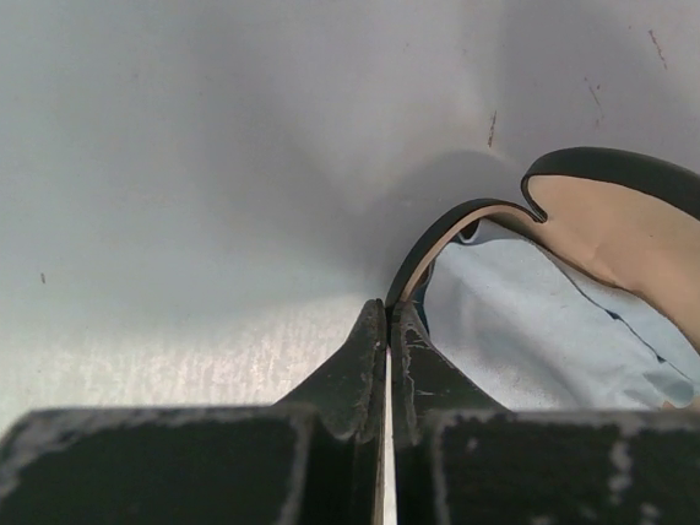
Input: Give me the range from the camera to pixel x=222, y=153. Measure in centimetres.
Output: It's about 13.7cm away.
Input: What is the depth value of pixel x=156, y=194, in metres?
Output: Depth: 0.135m.
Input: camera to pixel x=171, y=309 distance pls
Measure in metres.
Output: The depth is 0.146m.
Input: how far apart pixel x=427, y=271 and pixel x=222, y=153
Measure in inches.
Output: Straight line: 2.6in.
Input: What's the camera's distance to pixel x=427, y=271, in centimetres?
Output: The depth is 15.5cm.
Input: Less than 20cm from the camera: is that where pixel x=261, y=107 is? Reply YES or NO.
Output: YES
